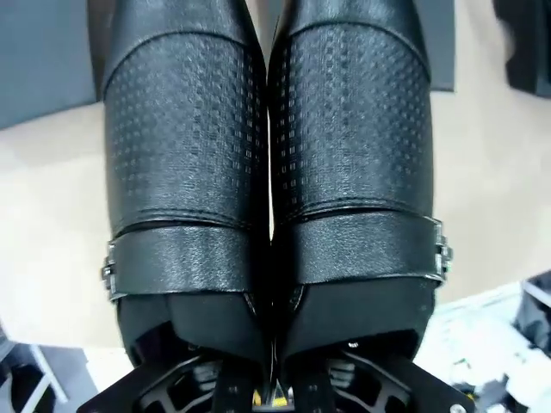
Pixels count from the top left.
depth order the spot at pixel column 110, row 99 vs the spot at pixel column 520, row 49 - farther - The spot at pixel column 520, row 49.
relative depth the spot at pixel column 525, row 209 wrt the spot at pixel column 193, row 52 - 32.8 cm.
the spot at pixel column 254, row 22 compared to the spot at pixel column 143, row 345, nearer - The spot at pixel column 143, row 345.
